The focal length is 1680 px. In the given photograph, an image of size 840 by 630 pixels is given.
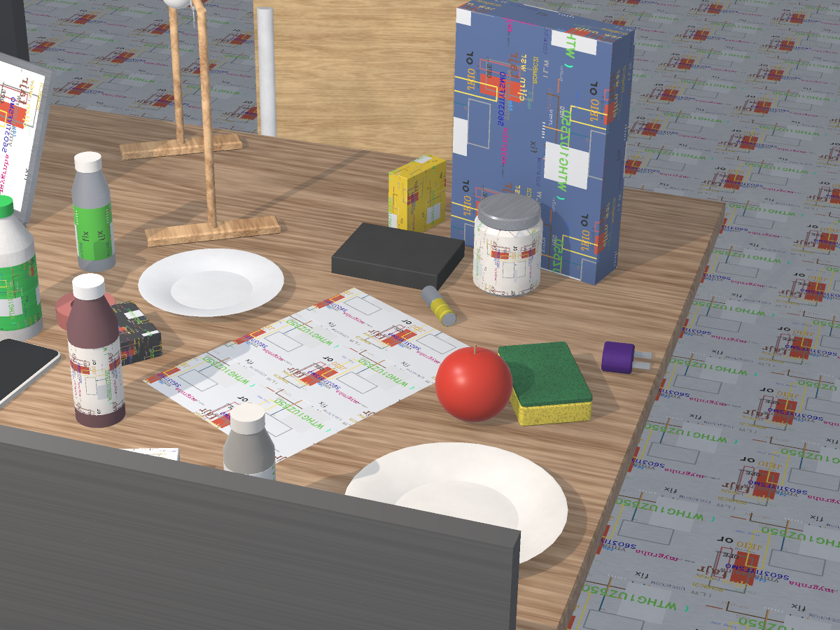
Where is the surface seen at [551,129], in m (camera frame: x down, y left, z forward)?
(-0.207, -0.147, 1.876)

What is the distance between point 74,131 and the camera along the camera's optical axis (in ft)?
7.549

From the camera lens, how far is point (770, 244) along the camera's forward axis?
3.969m

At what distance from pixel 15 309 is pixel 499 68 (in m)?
0.592

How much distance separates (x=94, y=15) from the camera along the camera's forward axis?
17.410 ft

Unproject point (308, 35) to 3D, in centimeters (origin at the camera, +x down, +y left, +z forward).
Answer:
(-48.8, 19.5, 293.6)

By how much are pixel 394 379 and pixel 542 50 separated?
15.85 inches

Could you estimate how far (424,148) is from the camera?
3.034 meters

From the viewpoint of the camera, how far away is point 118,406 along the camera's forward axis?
1658 mm

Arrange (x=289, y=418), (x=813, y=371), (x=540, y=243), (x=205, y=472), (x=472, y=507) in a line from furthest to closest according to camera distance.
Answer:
(x=813, y=371) > (x=540, y=243) > (x=289, y=418) > (x=472, y=507) > (x=205, y=472)

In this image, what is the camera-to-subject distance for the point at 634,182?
4.265 m

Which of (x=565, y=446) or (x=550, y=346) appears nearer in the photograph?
(x=565, y=446)

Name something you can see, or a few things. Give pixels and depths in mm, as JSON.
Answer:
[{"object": "jar", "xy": [507, 245], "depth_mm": 1864}, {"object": "box", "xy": [418, 194], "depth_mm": 2010}]

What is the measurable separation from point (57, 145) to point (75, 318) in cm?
70.8

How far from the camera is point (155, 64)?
4.940 metres

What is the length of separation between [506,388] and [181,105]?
2.537ft

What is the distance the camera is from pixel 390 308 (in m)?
1.877

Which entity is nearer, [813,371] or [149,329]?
[149,329]
